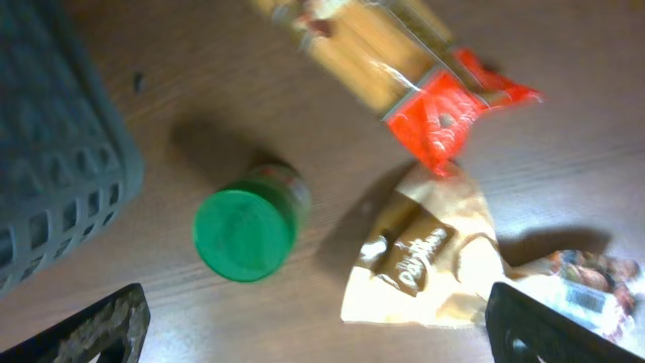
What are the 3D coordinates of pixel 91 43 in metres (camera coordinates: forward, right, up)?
(0.279, -0.197, 0.118)

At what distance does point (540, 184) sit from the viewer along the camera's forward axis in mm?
255

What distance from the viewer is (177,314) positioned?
1.115 feet

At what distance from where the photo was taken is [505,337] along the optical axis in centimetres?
8.5

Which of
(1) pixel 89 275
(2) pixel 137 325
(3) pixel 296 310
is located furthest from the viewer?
(1) pixel 89 275

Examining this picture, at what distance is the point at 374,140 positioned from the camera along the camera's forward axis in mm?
265

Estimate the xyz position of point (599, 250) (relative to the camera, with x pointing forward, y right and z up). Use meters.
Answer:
(0.261, 0.226, -0.056)

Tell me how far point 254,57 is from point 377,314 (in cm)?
23.3

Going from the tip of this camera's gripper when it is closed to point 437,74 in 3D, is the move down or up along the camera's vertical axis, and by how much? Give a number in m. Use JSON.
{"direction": "up", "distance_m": 0.101}

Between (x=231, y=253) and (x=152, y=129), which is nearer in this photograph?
(x=231, y=253)

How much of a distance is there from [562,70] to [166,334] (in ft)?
1.427

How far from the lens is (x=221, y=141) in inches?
11.20

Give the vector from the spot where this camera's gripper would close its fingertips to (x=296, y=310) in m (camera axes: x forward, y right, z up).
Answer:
(0.222, -0.022, -0.091)

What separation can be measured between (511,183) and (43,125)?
33.1cm

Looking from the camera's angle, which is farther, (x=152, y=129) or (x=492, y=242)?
(x=152, y=129)

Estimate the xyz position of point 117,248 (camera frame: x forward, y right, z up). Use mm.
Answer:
(330, -206, -69)

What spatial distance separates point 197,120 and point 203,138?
0.016m

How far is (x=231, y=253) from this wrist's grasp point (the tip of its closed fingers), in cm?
13.3

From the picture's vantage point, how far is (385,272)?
0.258m

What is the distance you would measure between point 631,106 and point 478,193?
0.124m

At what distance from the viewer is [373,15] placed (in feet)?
0.673

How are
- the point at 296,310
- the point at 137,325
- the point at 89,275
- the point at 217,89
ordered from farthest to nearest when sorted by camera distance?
the point at 89,275, the point at 296,310, the point at 217,89, the point at 137,325

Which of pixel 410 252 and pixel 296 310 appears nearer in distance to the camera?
pixel 410 252

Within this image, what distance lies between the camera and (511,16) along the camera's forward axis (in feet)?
0.753

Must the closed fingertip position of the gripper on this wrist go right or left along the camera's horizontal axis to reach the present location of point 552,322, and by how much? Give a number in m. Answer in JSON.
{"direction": "right", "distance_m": 0.050}

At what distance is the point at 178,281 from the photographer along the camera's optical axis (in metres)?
0.329

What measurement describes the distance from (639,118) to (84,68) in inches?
16.82
